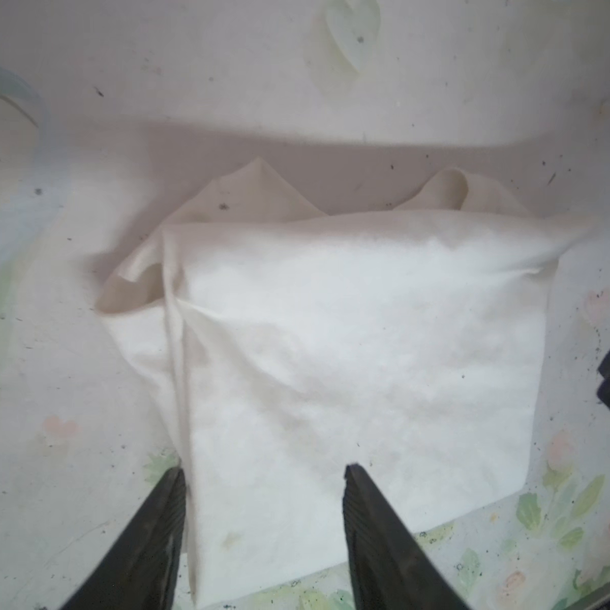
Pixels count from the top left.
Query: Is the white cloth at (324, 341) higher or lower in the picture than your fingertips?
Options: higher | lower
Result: higher
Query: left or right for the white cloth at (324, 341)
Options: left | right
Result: right
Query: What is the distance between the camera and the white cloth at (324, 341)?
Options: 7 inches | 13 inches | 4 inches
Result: 7 inches
